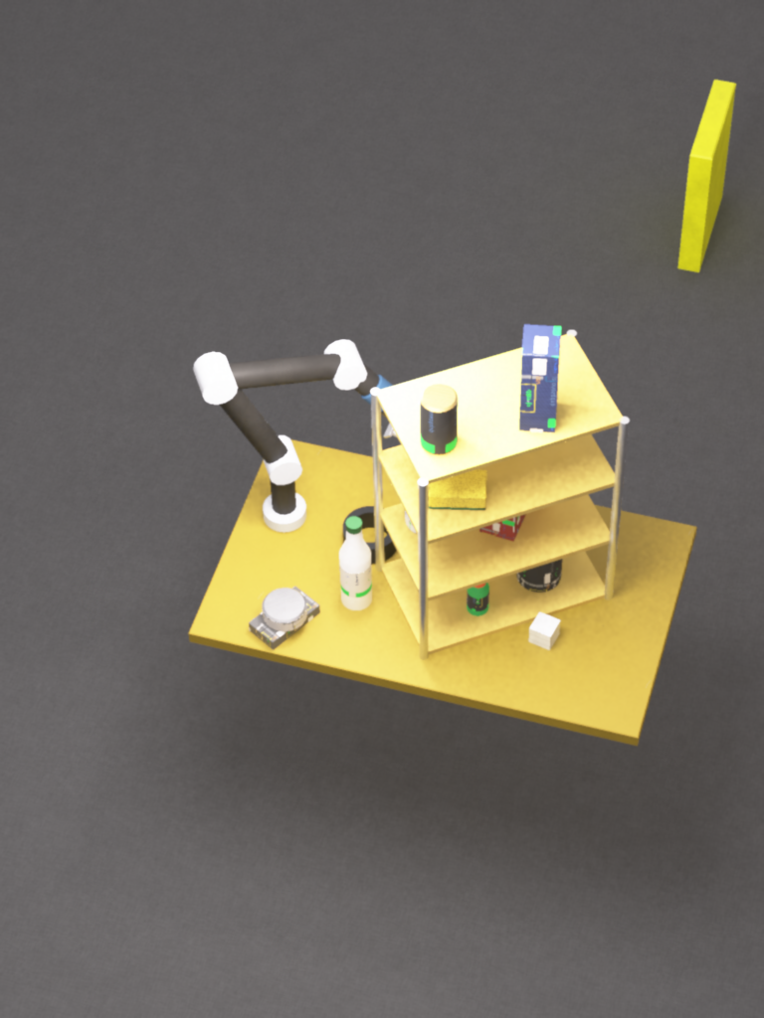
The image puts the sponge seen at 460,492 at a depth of 14.7 feet.
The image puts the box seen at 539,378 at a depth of 14.1 feet.
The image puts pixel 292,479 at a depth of 15.8 feet.
